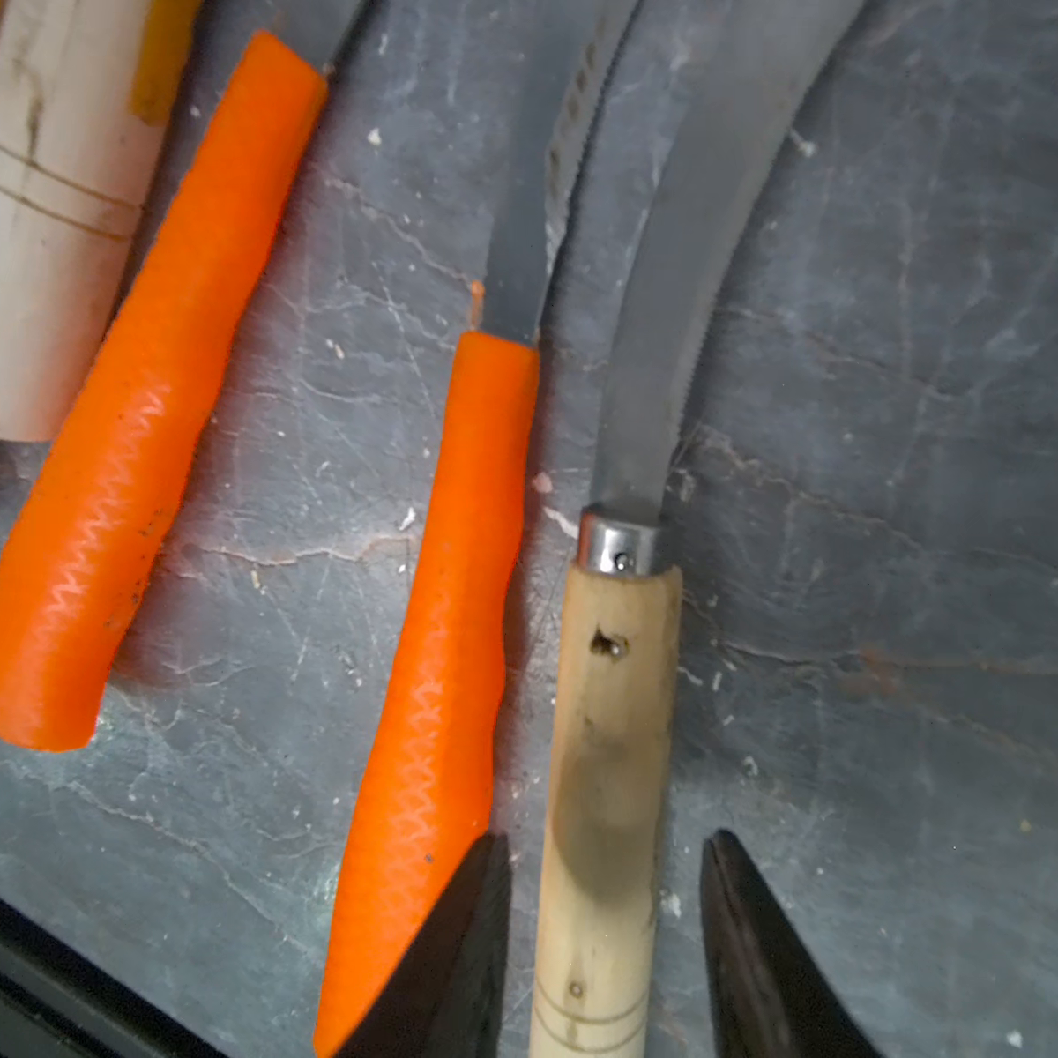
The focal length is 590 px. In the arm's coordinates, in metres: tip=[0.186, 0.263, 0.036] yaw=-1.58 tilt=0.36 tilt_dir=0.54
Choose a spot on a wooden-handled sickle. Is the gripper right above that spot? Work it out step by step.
Wooden-handled sickle: pixel (613, 661)
Where the gripper would land: (620, 832)
Offset right in the image ≈ -0.001 m
Offset up in the image ≈ 0.029 m
Image right, in the arm's axes = (cos(yaw), sin(yaw)) = (cos(-1.58), sin(-1.58)) = (-0.009, -1.000)
Image up, in the arm's axes = (-sin(yaw), cos(yaw)) = (1.000, -0.009)
Move = offset right × image right + offset up × image up = -0.001 × (-0.009, -1.000) + 0.029 × (1.000, -0.009) = (0.029, 0.001) m
Target = tip + move = (0.186, 0.263) + (0.029, 0.001) = (0.215, 0.264) m
Distance to move = √(0.029² + 0.001²) = 0.029 m
Lined up (within 0.02 m)? 0.029 ≥ 0.02, so no
